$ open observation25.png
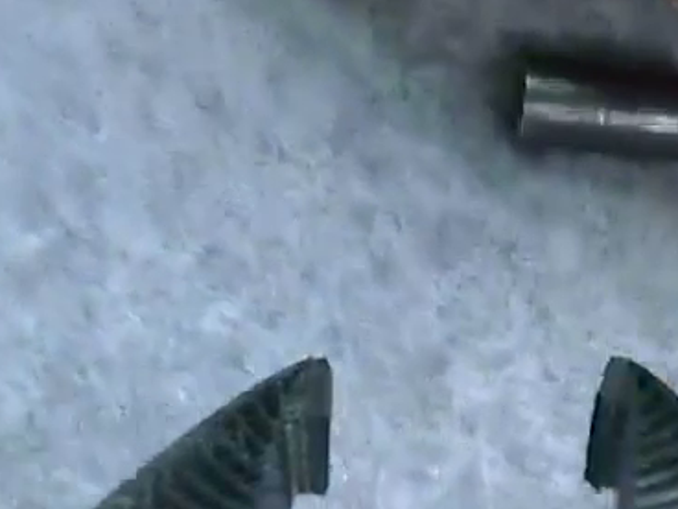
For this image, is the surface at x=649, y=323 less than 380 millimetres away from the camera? yep
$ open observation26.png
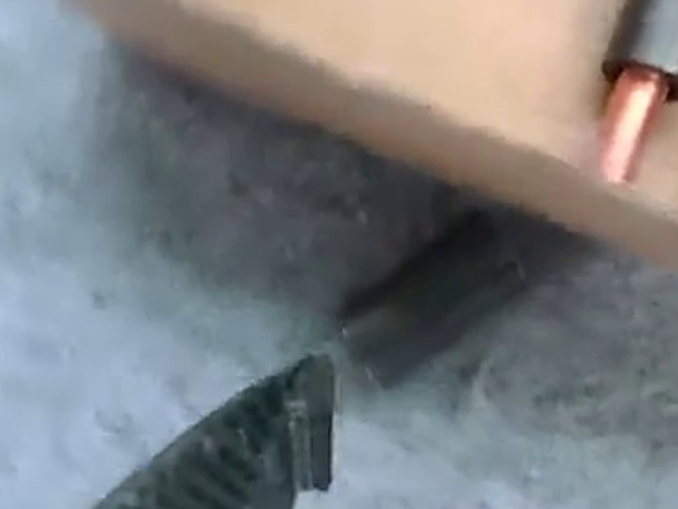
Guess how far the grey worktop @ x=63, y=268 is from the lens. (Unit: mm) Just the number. 186
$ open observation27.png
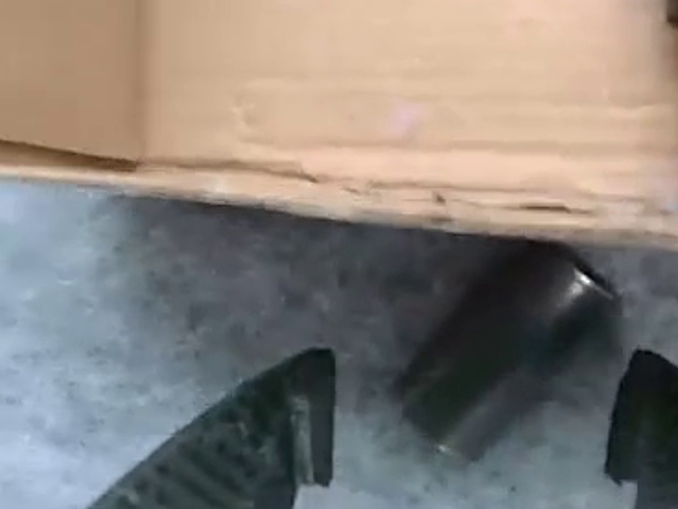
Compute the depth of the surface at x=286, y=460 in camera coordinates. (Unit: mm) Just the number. 114
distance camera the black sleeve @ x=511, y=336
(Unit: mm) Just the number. 135
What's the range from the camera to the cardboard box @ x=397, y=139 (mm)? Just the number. 148
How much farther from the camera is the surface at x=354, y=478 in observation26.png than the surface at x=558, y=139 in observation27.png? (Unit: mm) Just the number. 34
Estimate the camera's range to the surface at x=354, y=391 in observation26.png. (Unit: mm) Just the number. 172
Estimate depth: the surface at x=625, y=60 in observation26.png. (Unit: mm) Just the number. 153
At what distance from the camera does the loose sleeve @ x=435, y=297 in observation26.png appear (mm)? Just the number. 167
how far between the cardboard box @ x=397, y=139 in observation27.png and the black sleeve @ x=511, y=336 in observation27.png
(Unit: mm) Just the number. 41
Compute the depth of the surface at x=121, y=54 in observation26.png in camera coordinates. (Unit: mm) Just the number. 188
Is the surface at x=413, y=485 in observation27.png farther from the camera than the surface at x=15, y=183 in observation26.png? nope
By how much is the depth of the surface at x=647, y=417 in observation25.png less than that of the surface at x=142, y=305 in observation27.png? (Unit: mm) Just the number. 62
